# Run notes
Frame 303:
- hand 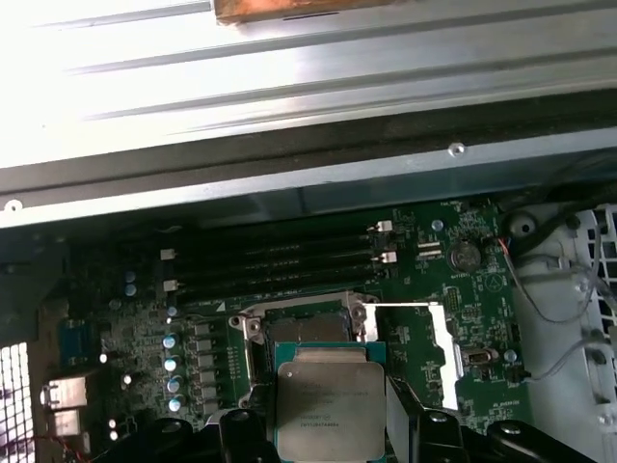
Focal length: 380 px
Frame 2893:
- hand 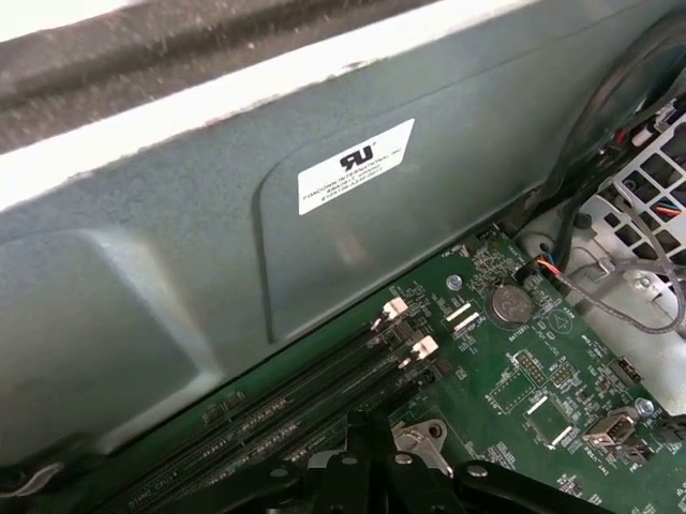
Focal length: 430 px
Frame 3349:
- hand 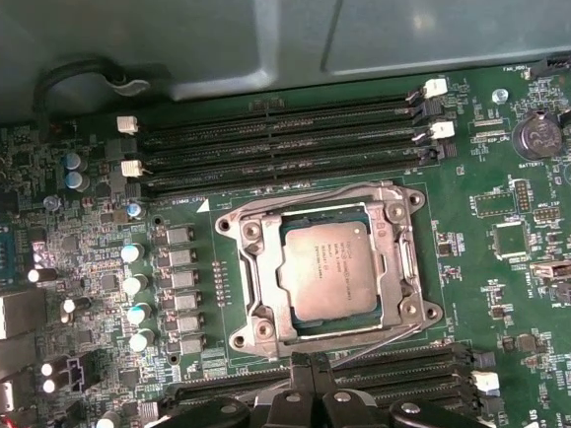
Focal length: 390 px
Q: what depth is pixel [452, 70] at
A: 20.0 centimetres
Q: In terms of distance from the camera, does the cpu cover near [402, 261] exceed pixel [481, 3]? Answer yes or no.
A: yes
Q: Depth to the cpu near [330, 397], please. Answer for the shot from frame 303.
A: 14.8 centimetres
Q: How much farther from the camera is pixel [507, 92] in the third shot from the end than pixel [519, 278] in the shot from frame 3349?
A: 10.0 centimetres
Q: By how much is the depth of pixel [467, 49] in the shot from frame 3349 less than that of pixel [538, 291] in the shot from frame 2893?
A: 3.1 centimetres
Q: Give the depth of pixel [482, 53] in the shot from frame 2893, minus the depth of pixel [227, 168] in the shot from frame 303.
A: -3.0 centimetres
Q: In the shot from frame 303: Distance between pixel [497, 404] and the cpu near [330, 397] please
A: 16.7 centimetres
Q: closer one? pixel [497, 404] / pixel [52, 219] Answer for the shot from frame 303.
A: pixel [52, 219]
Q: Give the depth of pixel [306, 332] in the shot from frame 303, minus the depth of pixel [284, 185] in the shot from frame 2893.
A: 17.3 centimetres
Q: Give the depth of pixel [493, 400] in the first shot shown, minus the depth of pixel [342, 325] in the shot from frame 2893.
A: 6.5 centimetres
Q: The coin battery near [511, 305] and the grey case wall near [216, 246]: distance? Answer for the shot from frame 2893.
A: 15.6 centimetres
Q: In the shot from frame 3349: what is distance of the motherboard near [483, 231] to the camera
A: 19.2 centimetres
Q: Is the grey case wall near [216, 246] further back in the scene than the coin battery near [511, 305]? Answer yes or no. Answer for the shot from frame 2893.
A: no
